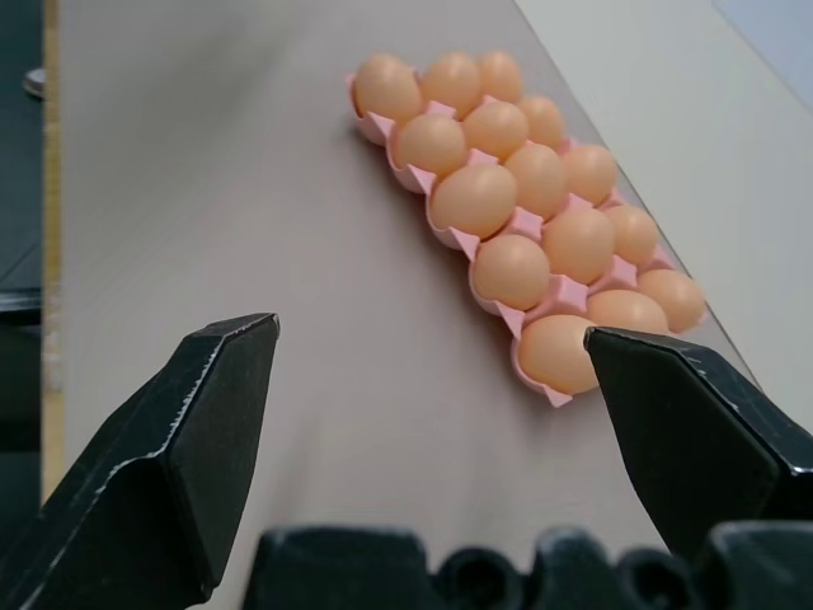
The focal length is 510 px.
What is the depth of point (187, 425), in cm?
6.1
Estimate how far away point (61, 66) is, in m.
0.28
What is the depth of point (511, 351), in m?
0.26
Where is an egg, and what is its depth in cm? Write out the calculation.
Location: (551, 355)
Endpoints: (552, 315), (559, 390)
Apparent size = √((559 − 552)² + (390 − 315)²) = 75 px
Actual size ≈ 3.6 cm
Depth = focal length × actual size / apparent size = 510 × 3.6 / 75 = 24.5 cm
